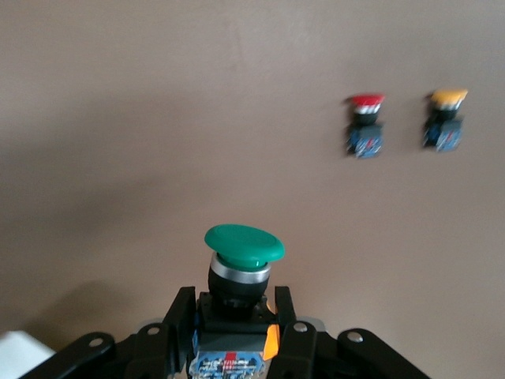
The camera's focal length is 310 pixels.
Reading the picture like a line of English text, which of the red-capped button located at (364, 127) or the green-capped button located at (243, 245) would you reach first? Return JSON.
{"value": "the green-capped button"}
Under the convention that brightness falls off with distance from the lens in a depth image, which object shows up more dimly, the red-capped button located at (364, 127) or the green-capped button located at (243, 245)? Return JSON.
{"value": "the red-capped button"}
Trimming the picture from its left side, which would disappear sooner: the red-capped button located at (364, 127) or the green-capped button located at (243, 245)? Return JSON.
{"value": "the green-capped button"}
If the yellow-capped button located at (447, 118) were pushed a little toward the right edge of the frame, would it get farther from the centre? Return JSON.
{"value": "yes"}
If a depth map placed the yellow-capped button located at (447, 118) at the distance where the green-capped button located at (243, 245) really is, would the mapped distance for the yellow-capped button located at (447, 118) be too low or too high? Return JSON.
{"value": "too low"}
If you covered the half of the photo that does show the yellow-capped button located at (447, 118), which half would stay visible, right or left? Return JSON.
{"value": "left"}
